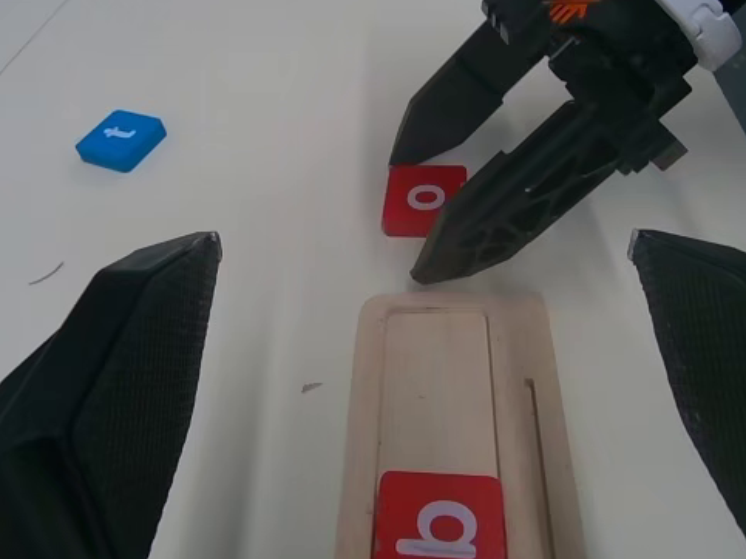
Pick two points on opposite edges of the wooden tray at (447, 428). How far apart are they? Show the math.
True size ≈ 6.7 cm
Endpoints: (348, 428), (564, 428)
Size in the image = 564 − 348 = 216 px
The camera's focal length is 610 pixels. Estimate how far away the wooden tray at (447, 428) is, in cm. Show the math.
Distance from the camera = focal length × true size / size in the image = 610 × 6.7 / 216 = 18.9 cm
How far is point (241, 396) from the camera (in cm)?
20.6
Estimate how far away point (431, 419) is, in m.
0.19
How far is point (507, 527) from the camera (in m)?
0.16
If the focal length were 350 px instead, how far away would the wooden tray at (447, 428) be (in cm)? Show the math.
Distance from the camera = focal length × true size / size in the image = 350 × 6.7 / 216 = 10.9 cm
